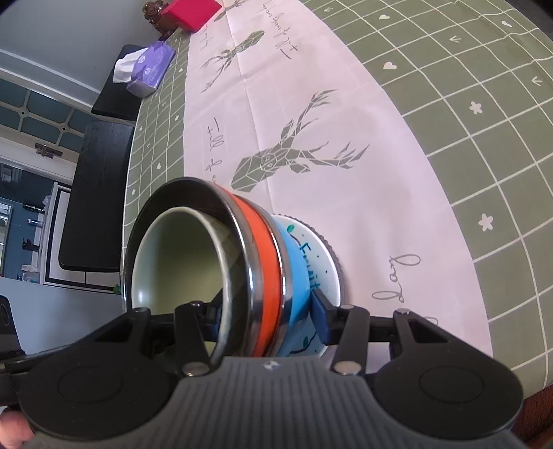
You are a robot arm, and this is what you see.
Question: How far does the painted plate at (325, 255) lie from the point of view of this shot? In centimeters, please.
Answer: 19.4

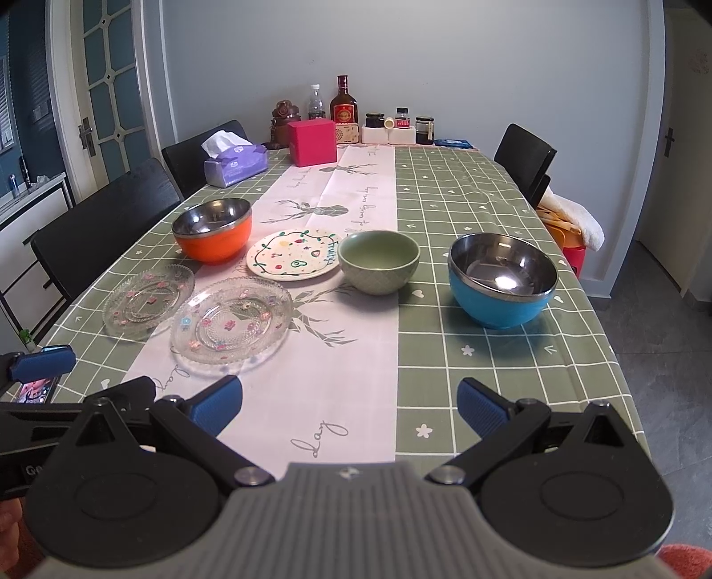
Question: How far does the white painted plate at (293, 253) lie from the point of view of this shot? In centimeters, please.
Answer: 48.2

